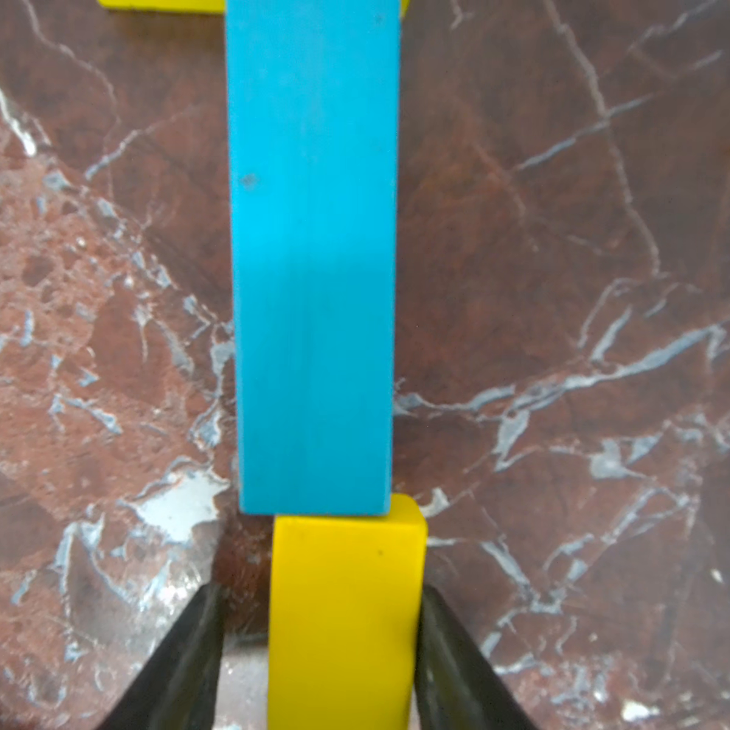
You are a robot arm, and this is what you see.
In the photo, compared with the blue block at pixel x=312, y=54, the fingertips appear lower.
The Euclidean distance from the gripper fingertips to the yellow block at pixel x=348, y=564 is 2 centimetres.
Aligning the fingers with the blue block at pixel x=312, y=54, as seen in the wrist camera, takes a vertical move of 10 centimetres up.
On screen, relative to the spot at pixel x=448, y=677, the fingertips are higher.
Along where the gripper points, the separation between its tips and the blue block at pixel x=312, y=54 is 2 centimetres.
